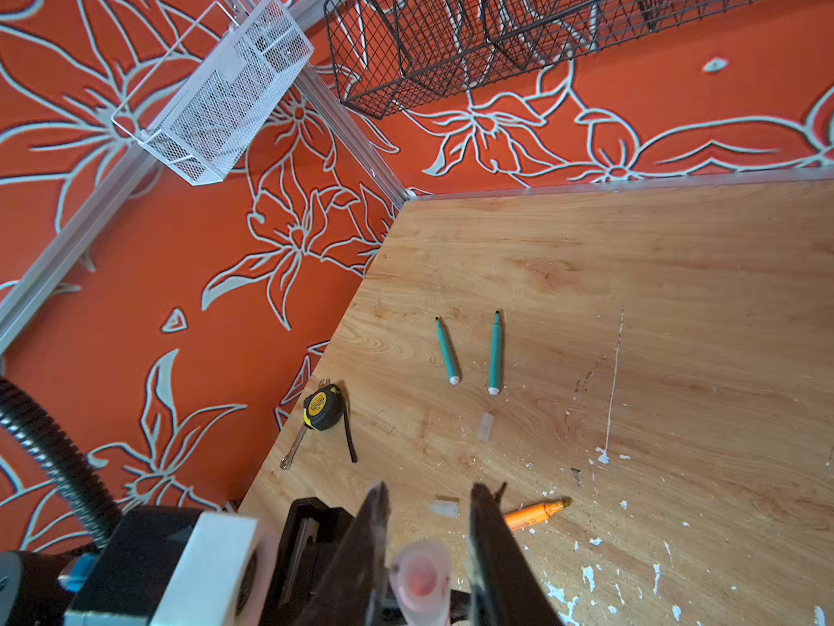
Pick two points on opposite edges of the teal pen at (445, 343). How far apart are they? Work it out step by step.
True size ≈ 11.8 cm
Edge pixels: (438, 317), (456, 384)
Size in pixels = sqrt((456 - 438)^2 + (384 - 317)^2) = 69 px
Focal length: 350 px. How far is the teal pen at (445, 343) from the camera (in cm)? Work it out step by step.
Distance from the camera = focal length * true size / size in pixels = 350 * 11.8 / 69 = 59.9 cm
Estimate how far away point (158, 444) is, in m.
0.598
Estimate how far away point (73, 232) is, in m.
0.475
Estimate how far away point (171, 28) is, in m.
0.537
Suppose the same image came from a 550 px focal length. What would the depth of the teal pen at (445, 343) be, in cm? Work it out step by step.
Distance from the camera = focal length * true size / size in pixels = 550 * 11.8 / 69 = 94.1 cm
